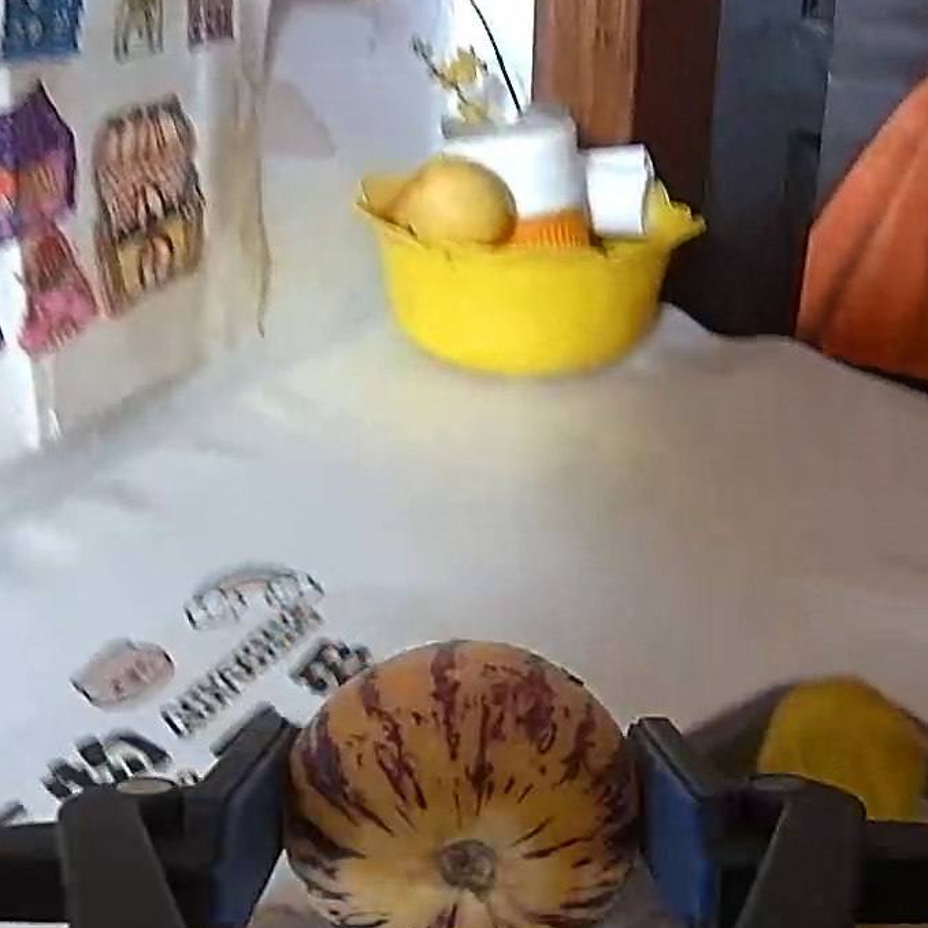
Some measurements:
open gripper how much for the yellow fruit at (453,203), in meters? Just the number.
0.065
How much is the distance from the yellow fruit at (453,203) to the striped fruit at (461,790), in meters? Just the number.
0.452
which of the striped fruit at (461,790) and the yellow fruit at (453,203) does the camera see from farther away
yellow fruit
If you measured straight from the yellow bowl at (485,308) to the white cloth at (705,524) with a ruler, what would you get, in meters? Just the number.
0.182
